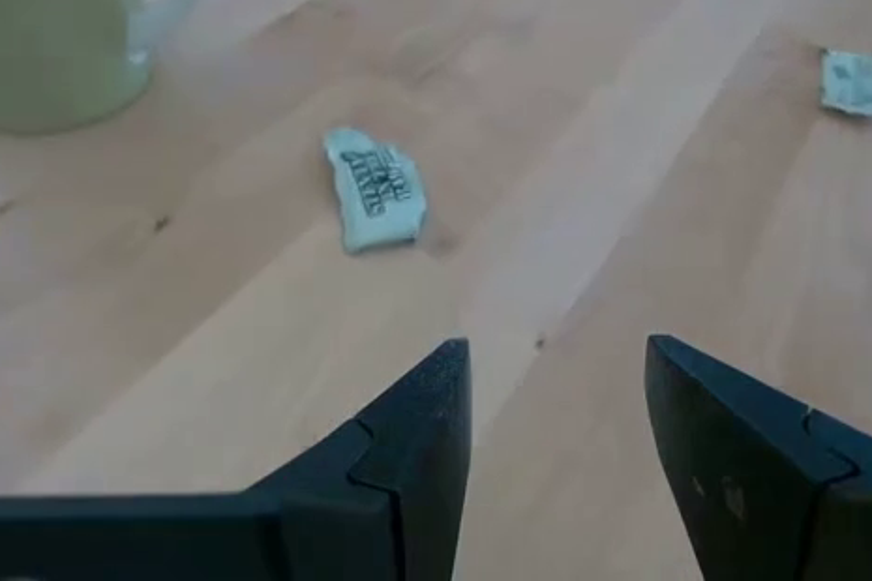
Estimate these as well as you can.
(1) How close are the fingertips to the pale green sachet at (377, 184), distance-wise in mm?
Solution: 134
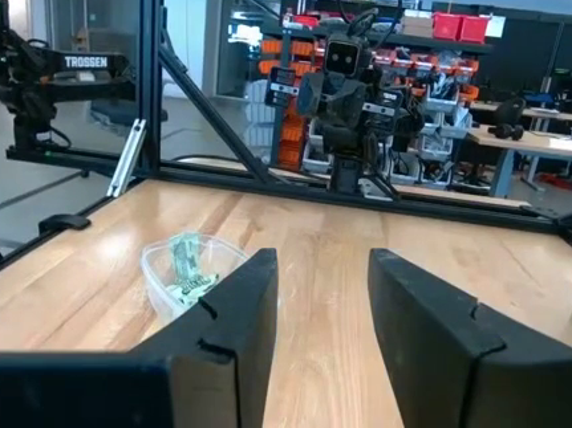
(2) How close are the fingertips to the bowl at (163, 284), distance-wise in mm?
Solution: 367
